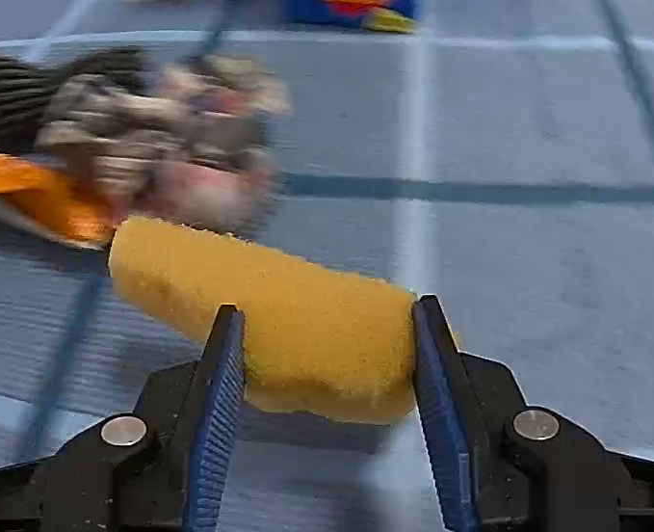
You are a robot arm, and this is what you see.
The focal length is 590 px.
[request] Determine whether the surface at <344, 146> or the surface at <492, 479> is closer to the camera.
[reply] surface at <492, 479>
[request] What's the z-distance of the surface at <568, 87> from the camera? [cm]
[reply] 24.4
[request] Quick one: depth of the surface at <339, 229>? [cm]
[reply] 20.7
[request] Of the surface at <158, 522> and the surface at <629, 17>, which lies nearer to the camera?
[reply] surface at <158, 522>
[request] The surface at <468, 120> is how far from the camera? [cm]
[reply] 23.7
[request] The surface at <468, 120> is how far from the surface at <492, 479>? [cm]
[reply] 18.9
[request] How far is it from the surface at <629, 17> over to the surface at <158, 522>? [cm]
[reply] 32.3
